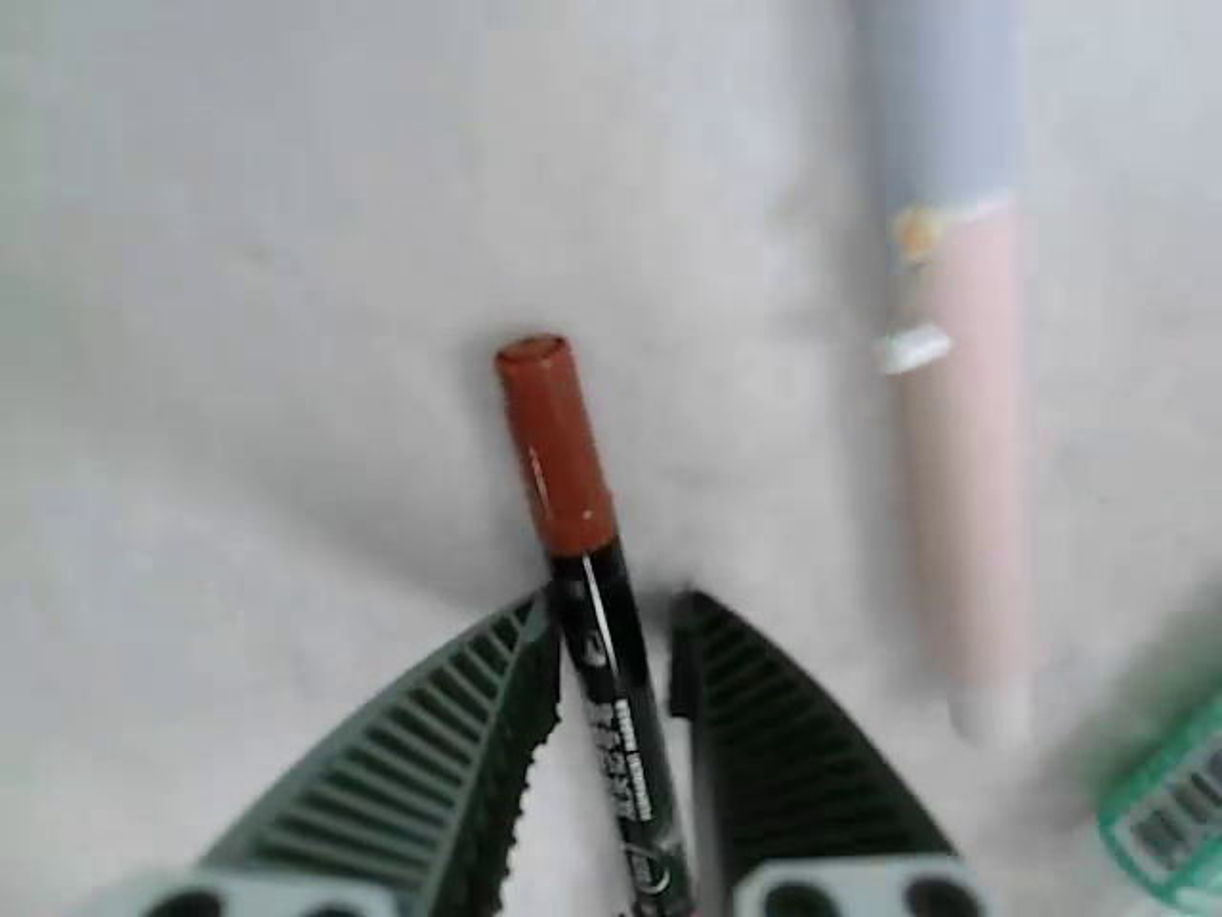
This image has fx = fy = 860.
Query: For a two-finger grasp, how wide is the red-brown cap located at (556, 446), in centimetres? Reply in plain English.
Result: The red-brown cap located at (556, 446): about 1.1cm.
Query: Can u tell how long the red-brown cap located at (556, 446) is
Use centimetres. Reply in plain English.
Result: Somewhere around 3.3cm.
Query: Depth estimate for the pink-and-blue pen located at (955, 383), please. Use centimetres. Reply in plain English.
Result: About 11.7cm from the camera.
